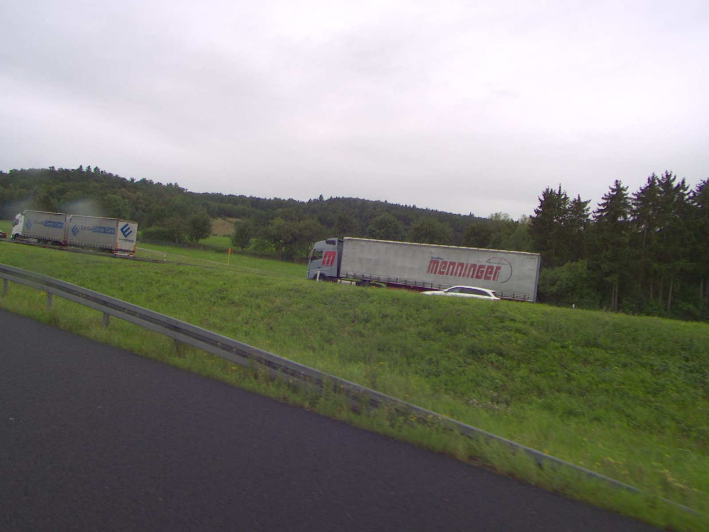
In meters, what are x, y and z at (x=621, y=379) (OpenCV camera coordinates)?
(4.52, 1.86, 7.47)

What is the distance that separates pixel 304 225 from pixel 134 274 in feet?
213

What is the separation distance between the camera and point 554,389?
7.38m

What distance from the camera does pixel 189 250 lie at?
248 feet

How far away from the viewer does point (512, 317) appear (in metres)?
10.3

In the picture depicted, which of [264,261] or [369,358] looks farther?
[264,261]

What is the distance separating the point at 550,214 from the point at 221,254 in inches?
2039

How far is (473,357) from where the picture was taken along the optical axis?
8.52 m

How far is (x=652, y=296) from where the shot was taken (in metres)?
51.9

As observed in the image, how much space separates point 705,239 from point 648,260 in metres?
9.86

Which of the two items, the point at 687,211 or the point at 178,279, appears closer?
the point at 178,279

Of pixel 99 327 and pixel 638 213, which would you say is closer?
pixel 99 327

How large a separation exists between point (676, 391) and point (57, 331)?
10.3 metres

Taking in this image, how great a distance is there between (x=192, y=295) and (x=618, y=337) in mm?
10581

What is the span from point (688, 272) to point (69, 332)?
216 ft

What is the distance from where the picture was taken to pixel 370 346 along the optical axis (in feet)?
28.4

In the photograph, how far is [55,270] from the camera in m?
15.8

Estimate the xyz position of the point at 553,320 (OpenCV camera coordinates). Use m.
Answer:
(4.52, 1.21, 10.03)

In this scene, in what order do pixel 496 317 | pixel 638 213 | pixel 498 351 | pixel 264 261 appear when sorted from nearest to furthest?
pixel 498 351 → pixel 496 317 → pixel 638 213 → pixel 264 261

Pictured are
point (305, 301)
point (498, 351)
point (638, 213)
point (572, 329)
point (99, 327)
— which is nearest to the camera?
point (99, 327)

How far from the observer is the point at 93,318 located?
819 centimetres

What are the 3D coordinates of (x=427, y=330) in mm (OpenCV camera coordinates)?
(1603, 1357, 9590)

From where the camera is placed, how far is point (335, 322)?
32.5 ft
